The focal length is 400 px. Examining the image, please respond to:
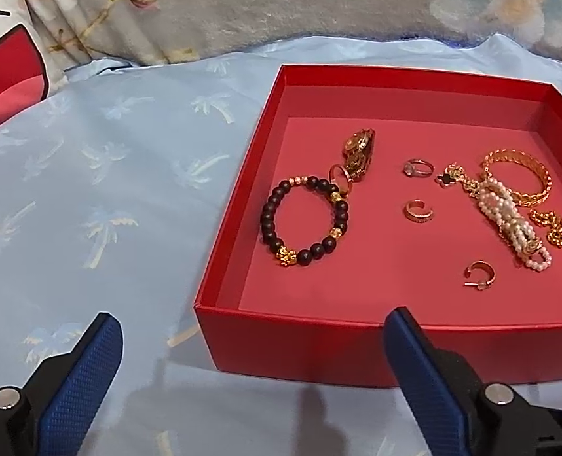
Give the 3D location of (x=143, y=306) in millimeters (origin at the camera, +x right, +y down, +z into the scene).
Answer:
(-71, 41, 198)

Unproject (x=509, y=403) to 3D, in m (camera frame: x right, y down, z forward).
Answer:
(0.047, 0.037, 0.068)

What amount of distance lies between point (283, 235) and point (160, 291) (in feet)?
0.252

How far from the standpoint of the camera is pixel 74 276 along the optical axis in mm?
214

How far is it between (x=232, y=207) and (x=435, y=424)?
128 millimetres

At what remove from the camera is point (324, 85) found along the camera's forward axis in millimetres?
314

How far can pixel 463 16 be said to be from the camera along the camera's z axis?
38.7 centimetres

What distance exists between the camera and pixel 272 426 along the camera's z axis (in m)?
0.149

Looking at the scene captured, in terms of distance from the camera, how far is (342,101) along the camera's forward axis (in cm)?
32.1

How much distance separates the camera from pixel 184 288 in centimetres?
20.7

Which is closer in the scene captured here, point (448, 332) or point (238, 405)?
point (448, 332)

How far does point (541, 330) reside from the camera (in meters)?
0.121

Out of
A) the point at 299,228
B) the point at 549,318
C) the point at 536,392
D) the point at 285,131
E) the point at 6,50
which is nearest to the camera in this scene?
the point at 536,392

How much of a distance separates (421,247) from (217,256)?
0.122 meters

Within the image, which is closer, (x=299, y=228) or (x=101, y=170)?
(x=299, y=228)

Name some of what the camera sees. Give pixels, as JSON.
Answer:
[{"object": "shallow red box", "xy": [447, 340]}, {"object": "gold chain bangle", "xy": [517, 174]}, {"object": "dark bead bracelet", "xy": [306, 222]}, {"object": "pearl strand", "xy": [512, 222]}]

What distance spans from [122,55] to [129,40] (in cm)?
2.7

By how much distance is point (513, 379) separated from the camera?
0.480ft
